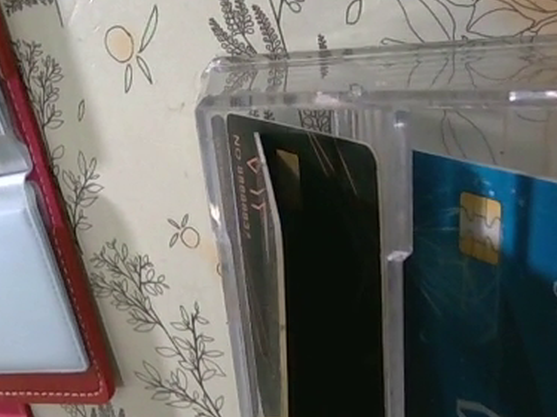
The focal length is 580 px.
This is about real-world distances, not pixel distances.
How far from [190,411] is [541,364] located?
120mm

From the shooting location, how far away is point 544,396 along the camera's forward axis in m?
0.09

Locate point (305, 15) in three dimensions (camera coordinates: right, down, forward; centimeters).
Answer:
(0.6, -4.2, 12.9)

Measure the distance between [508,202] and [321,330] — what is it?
39 mm

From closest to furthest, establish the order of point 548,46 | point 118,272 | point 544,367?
point 544,367, point 548,46, point 118,272

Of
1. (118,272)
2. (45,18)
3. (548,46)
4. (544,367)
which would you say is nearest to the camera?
(544,367)

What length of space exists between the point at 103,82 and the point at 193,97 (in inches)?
0.98

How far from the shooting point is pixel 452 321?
0.10 meters

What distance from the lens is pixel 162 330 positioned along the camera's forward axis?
170 millimetres

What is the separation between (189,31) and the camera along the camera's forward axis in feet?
0.45

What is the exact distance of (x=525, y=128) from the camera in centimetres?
12.3

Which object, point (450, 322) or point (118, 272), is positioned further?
point (118, 272)

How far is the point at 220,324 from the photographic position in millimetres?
164

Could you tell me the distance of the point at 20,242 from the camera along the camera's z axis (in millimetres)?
162

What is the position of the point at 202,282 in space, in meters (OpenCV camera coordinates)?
(-0.021, 0.021, 0.161)

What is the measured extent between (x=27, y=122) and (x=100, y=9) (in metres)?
0.04

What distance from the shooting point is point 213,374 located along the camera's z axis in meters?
0.17

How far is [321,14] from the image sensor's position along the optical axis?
0.13 metres

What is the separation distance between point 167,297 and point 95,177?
1.54 inches

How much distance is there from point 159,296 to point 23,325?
4.4 centimetres

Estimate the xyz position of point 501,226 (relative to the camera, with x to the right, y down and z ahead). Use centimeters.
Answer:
(3.4, 0.3, 8.9)

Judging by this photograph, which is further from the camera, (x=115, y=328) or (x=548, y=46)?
(x=115, y=328)
